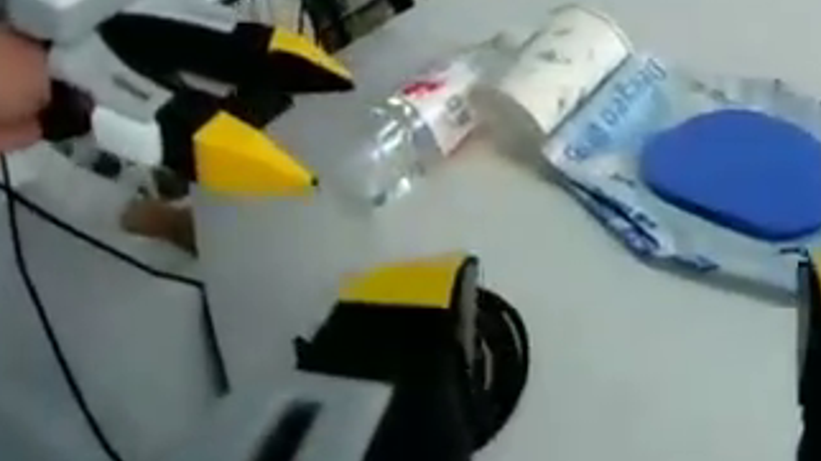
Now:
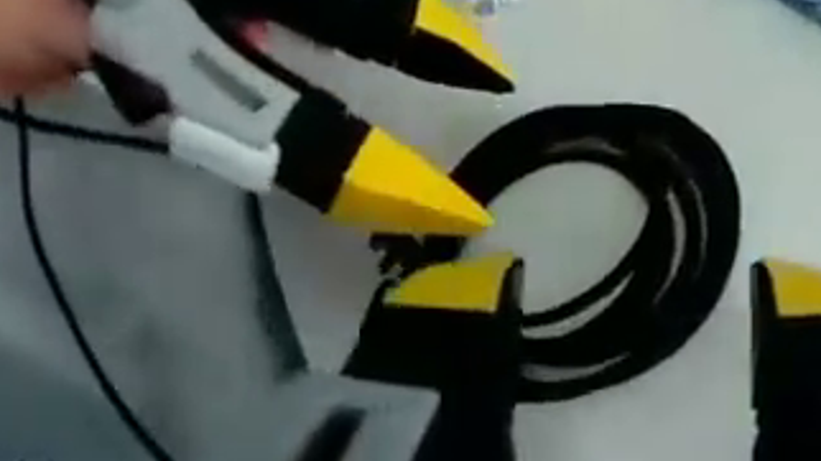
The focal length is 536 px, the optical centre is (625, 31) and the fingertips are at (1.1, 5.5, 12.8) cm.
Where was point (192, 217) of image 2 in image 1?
[165, 323]
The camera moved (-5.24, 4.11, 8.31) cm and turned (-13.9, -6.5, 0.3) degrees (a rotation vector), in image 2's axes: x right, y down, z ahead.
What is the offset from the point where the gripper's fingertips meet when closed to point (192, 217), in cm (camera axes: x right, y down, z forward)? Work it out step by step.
Match in image 1: (165, 323)
Lens distortion: too large to triangulate
Depth ~ 19.5 cm
Right of the camera ~ -22.3 cm
Down from the camera ~ 9.6 cm
Offset = (right, down, depth) - fingertips = (-22.3, 9.6, 19.5) - (1.1, 5.5, 12.8) = (-23.4, 4.1, 6.7) cm
Would closing now pinch that exact spot? no
